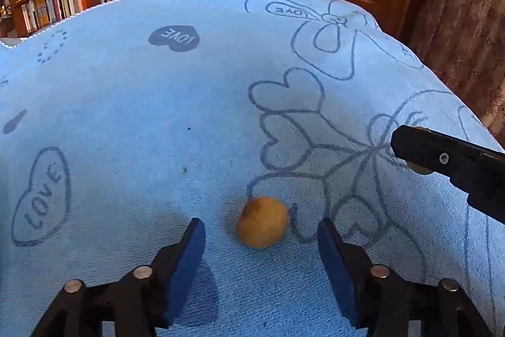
Input: Please work out how wide the small yellow-brown fruit is. (Unit: centimetres)
Output: about 2.5cm
Input: Looking at this photo, is the blue towel or the small yellow-brown fruit farther from where the picture was taken?
Output: the blue towel
Input: I'm wondering how far the blue towel at (140,90) is from the small yellow-brown fruit at (262,227). (Unit: centimetres)
Output: about 16.3cm
